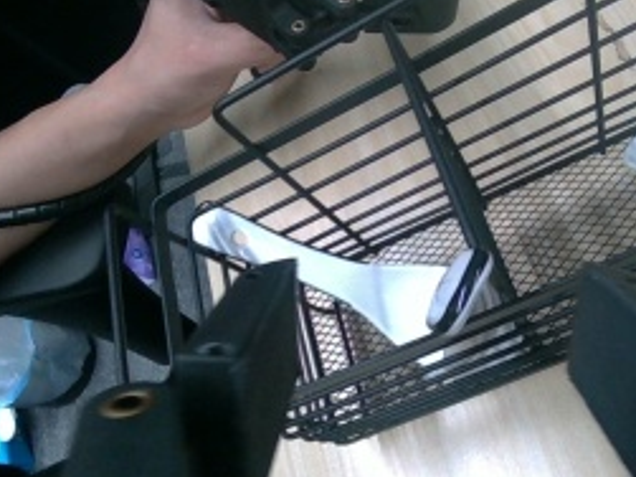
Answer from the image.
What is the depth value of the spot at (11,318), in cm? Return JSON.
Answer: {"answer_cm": 115.9}
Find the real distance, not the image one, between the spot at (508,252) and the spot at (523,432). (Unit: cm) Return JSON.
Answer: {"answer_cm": 8.4}
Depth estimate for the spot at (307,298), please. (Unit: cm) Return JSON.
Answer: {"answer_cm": 28.7}
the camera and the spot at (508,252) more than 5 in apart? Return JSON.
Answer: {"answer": true}
